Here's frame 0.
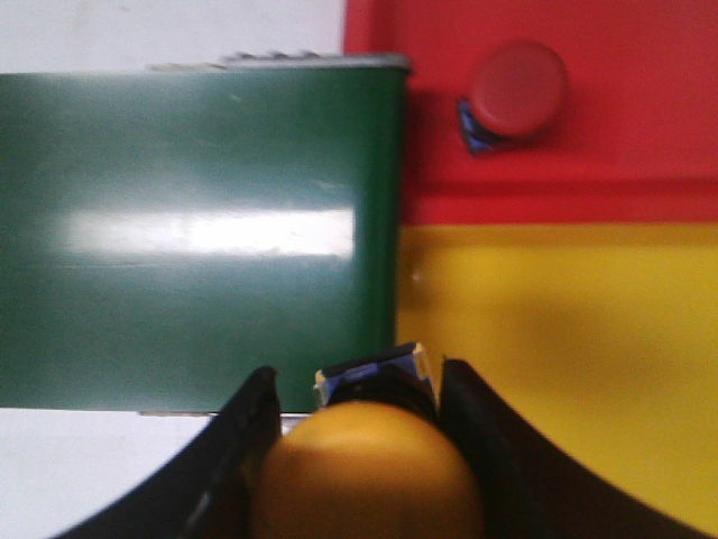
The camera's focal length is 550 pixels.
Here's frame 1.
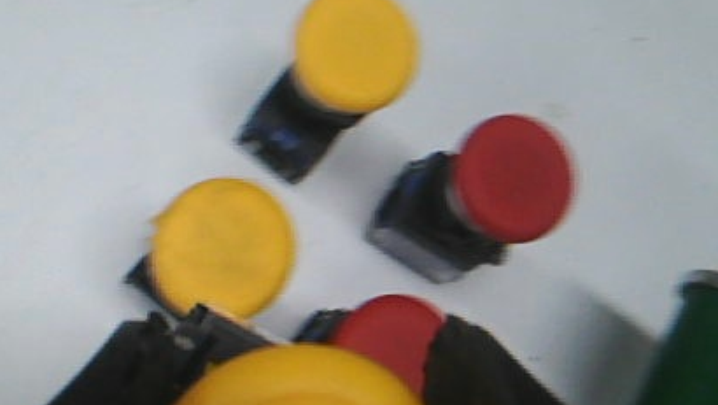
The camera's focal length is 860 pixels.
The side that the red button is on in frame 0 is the right.
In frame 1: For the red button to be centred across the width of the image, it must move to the left.
